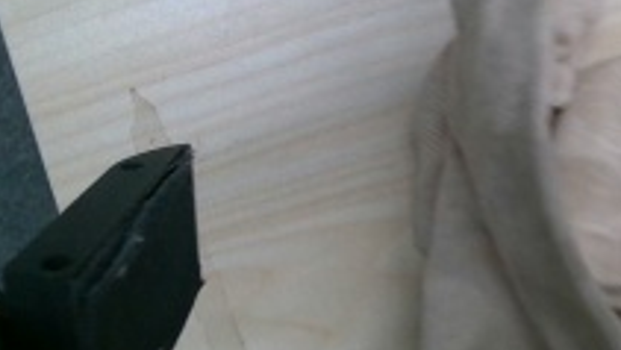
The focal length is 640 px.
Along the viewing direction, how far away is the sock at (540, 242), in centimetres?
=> about 13.0 centimetres
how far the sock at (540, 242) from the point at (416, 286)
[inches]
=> about 2.0 inches
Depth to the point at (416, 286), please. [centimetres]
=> about 17.5 centimetres
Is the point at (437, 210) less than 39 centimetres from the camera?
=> yes
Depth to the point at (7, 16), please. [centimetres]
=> about 18.8 centimetres
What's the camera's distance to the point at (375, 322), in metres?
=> about 0.176 metres
